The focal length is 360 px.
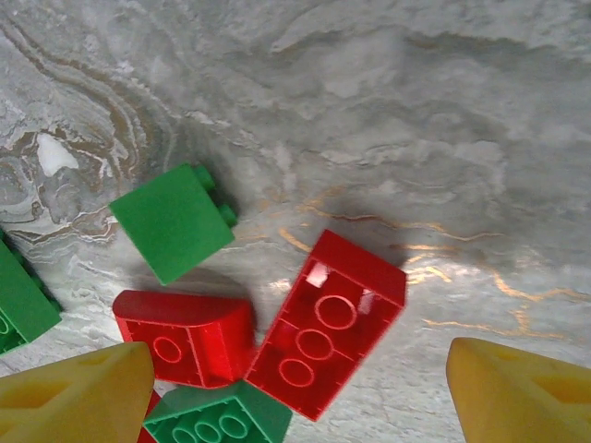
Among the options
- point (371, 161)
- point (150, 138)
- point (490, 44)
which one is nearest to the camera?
point (490, 44)

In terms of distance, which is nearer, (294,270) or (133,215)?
(133,215)

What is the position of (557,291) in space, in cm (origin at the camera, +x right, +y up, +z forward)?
(8.1, -2.2, 11.1)

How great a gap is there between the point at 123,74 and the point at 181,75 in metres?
0.02

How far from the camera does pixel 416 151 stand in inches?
4.28

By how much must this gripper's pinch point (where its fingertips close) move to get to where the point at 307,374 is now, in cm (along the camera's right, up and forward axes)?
(0.3, -1.9, 3.5)

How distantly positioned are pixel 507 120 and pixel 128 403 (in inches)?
4.73

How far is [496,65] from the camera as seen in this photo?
3.71 inches

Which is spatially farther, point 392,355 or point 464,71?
point 392,355

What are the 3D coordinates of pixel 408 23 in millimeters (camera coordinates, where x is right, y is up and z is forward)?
(30, 54, 97)

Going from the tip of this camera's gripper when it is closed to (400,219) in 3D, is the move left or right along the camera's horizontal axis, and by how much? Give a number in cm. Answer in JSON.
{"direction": "right", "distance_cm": 3.3}

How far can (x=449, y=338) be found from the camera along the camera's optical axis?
129 mm

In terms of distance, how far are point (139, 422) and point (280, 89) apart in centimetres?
10.1

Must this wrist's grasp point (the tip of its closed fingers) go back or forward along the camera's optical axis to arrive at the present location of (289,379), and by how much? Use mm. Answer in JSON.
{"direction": "forward", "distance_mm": 37}

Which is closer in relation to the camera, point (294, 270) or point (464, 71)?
point (464, 71)

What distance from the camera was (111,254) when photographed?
16.6 centimetres

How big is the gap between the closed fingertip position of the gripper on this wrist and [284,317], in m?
0.03

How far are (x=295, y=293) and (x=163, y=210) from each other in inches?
2.00

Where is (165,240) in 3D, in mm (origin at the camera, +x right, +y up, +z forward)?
(-43, -6, 118)

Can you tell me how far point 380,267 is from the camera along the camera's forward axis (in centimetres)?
11.5

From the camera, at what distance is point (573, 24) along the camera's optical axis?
87 mm

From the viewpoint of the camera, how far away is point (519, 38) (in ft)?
0.30

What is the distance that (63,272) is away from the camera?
182mm

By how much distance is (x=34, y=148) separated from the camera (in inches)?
6.13

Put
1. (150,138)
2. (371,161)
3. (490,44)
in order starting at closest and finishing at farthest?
(490,44), (371,161), (150,138)

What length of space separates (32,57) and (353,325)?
15.7cm

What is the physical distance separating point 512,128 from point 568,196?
0.082 feet
